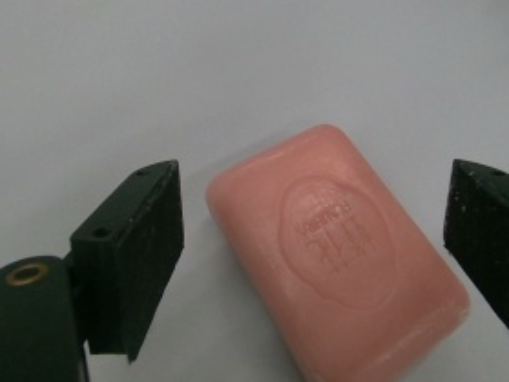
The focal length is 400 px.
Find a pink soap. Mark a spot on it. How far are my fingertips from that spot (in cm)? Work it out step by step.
Where the fingertips would meet: pixel (305, 189), depth ~ 11.4 cm
Pink soap: pixel (363, 295), depth ~ 11.0 cm
Forward = object depth - fingertip depth = 11.0 - 11.4 = -0.4 cm
Right of the fingertips ~ 1.6 cm
Down from the fingertips ~ 2.9 cm
Straight-line distance = sqrt(forward**2 + right**2 + down**2) = sqrt((-0.4)**2 + 1.6**2 + 2.9**2) = 3.3 cm
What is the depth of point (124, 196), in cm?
8.1
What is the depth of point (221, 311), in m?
0.132
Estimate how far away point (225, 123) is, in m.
0.165
